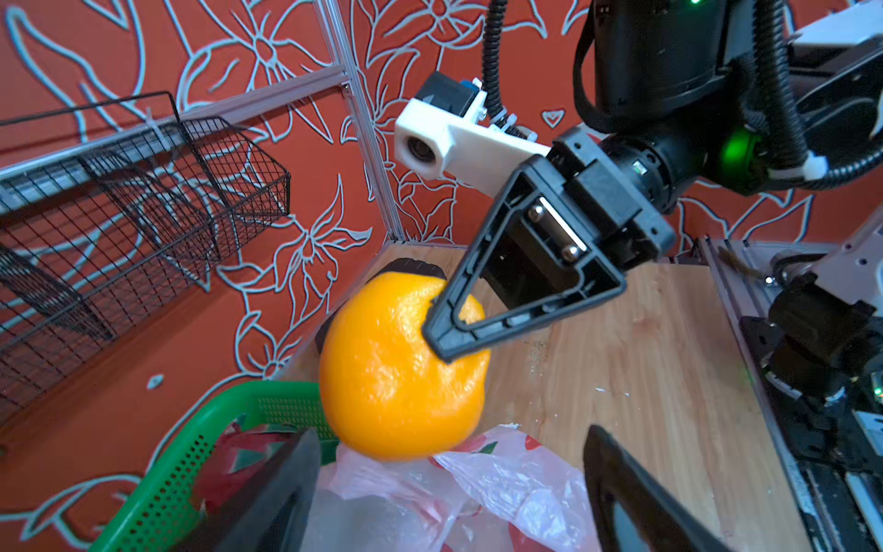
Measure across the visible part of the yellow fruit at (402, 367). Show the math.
Real size ≈ 6.5 cm
Edges: (321, 357), (484, 378)
Size in pixels = sqrt((484 - 321)^2 + (378 - 357)^2) = 164 px
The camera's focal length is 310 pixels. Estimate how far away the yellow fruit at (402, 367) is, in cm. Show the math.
Distance from the camera = focal length * real size / size in pixels = 310 * 6.5 / 164 = 12.3 cm
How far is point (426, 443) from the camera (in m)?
0.12
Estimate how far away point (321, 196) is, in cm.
67.0
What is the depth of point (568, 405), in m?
0.43
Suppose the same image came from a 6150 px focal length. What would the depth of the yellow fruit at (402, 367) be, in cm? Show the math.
Distance from the camera = focal length * real size / size in pixels = 6150 * 6.5 / 164 = 243.8 cm
